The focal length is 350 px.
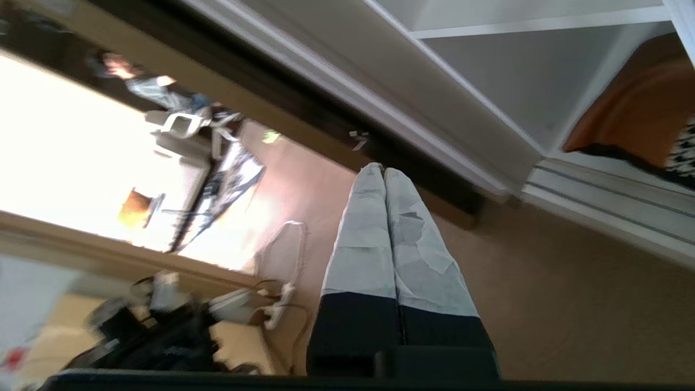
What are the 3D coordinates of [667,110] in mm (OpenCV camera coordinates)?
(485, -130, 527)

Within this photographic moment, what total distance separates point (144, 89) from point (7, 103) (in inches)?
46.44

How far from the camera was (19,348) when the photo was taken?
3.666 ft

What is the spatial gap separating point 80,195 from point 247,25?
151.99 inches

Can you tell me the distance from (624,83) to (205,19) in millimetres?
695

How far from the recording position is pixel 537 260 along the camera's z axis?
802mm

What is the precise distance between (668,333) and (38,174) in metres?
4.382

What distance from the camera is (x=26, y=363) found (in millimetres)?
1091

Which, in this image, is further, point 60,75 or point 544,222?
point 60,75

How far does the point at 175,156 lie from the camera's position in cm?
382.3

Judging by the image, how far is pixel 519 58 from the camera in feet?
2.179

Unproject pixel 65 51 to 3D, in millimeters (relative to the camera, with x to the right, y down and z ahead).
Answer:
(-2817, -1437, 3433)

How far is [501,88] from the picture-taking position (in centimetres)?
67.4

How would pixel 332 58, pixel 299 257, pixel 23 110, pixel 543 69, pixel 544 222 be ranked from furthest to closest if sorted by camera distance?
1. pixel 23 110
2. pixel 299 257
3. pixel 544 222
4. pixel 543 69
5. pixel 332 58

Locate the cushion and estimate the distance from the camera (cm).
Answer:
(635, 109), 57.0 cm

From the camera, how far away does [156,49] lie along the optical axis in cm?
52.6

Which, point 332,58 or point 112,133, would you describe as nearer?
point 332,58

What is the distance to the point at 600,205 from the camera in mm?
675
